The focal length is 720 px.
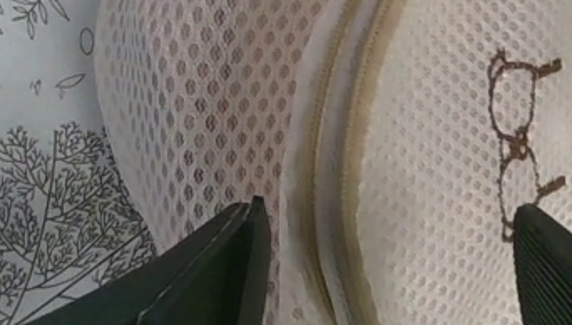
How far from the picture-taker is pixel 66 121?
0.21 m

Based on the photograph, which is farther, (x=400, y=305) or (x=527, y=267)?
(x=400, y=305)

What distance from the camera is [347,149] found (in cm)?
14.4

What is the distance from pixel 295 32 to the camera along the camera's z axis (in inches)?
6.16

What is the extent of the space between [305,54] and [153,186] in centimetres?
5.9

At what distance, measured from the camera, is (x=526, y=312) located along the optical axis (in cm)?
12.7

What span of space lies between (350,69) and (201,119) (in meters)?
0.04

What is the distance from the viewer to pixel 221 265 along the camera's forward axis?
116 mm

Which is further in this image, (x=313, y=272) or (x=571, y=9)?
(x=571, y=9)

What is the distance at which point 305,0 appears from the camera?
0.510 ft

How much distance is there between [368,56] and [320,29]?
1.1 centimetres

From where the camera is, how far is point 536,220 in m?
0.13

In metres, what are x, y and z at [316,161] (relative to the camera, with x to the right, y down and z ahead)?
(0.007, 0.000, 0.147)

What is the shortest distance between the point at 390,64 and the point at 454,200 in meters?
0.04

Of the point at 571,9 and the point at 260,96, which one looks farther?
the point at 571,9

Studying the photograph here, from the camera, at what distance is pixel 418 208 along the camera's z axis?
17.2 centimetres

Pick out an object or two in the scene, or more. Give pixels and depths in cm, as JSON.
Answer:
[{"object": "drawing", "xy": [514, 149], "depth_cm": 19.9}, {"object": "bag", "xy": [238, 46], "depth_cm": 16.1}]

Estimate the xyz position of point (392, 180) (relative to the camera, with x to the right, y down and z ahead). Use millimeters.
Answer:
(25, 4, 167)
